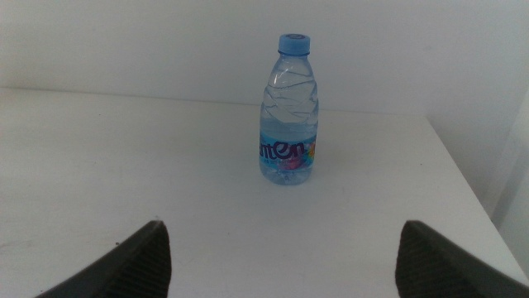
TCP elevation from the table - 6.6 inches.
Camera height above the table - 10.0 inches.
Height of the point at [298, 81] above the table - 4.9 inches.
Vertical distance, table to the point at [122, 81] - 1.0 inches.
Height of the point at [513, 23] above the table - 6.2 inches.
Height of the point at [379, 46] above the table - 4.4 inches.
